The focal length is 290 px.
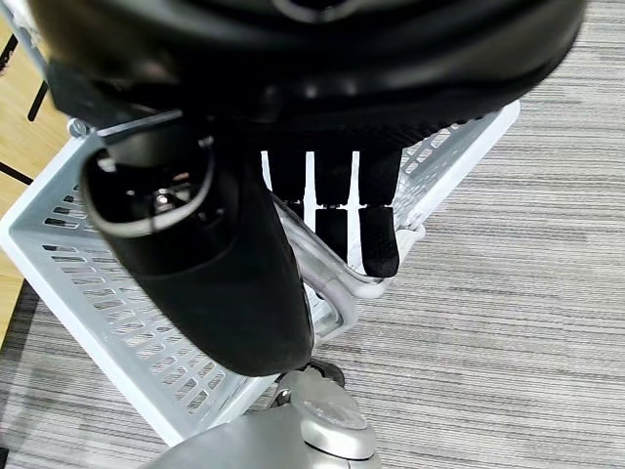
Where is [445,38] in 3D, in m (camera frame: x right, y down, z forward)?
(0.021, -0.033, 0.047)

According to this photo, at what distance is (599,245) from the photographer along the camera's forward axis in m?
0.596

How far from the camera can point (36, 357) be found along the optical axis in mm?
672

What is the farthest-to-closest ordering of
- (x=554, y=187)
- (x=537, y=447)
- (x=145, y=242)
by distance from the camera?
(x=554, y=187), (x=537, y=447), (x=145, y=242)

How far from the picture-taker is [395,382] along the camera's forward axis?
0.565m

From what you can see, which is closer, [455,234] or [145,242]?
[145,242]

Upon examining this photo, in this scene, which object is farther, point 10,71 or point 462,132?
point 10,71

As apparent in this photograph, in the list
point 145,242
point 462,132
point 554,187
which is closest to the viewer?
point 145,242

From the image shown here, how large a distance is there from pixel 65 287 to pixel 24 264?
0.039 m

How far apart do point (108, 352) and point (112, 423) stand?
1.742 ft

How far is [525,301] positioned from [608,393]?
19.8 cm

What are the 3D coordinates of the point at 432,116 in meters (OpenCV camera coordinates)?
(0.025, -0.026, 0.061)

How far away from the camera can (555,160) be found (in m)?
0.666

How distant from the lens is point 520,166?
0.672 m

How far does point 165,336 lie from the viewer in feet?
0.918

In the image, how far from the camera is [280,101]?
0.171 feet

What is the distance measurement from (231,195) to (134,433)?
0.758 metres

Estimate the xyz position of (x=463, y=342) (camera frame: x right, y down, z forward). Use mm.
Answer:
(294, 190, 572)

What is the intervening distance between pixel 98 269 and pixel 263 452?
24.0cm

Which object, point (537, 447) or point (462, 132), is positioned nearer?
point (462, 132)

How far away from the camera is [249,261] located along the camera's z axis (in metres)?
0.061

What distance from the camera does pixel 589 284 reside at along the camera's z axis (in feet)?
1.889

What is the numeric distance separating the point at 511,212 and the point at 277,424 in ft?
2.177
